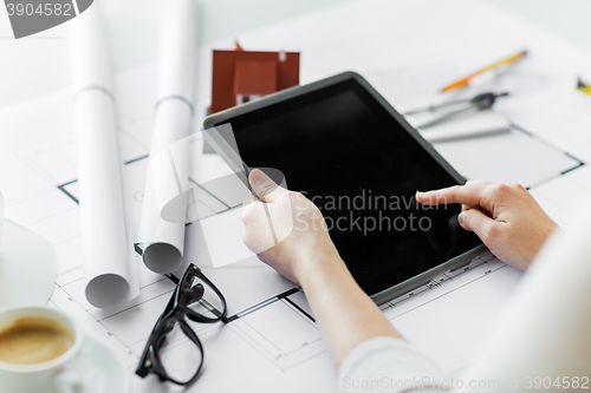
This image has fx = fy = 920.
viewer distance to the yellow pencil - 138.4 cm.
